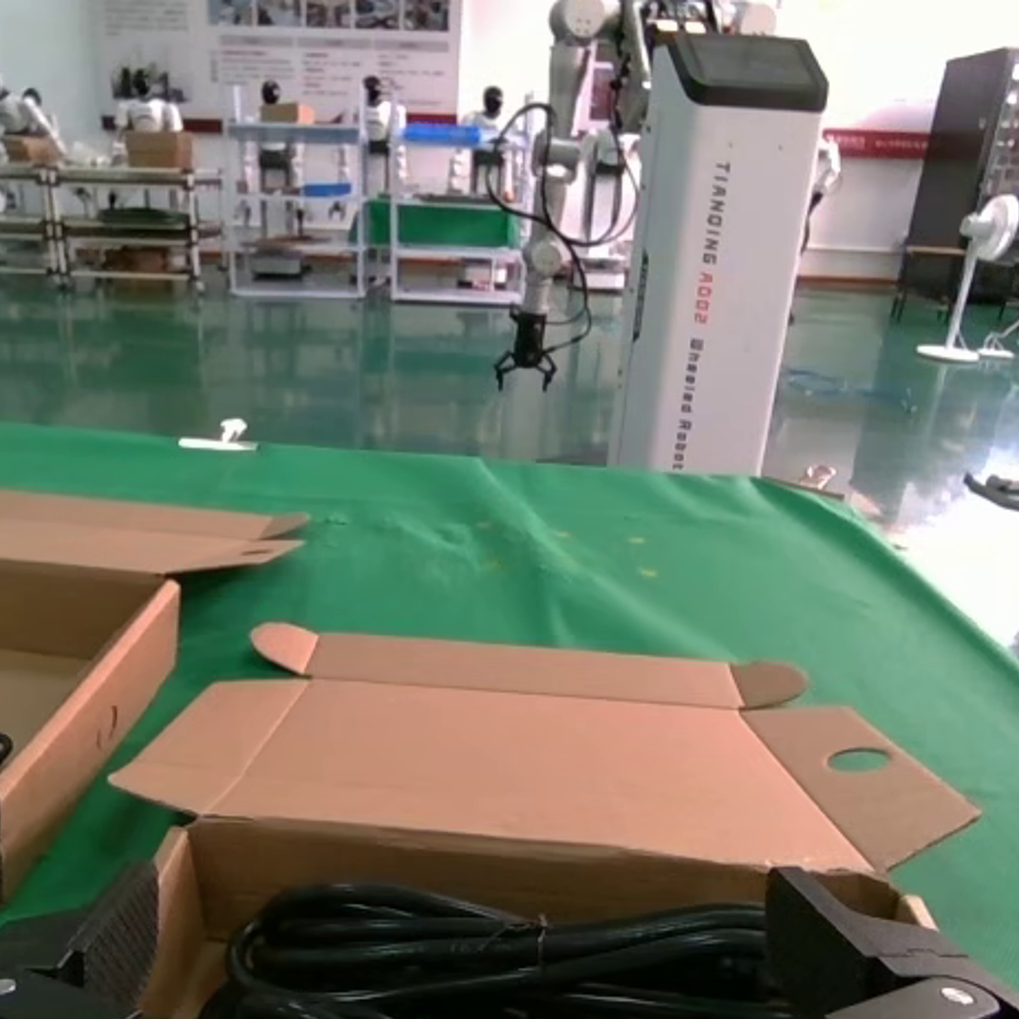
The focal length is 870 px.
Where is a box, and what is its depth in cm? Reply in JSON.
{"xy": [530, 781], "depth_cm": 38.4}
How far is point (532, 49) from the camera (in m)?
4.677
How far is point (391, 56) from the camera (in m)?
4.746
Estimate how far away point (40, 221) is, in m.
4.863
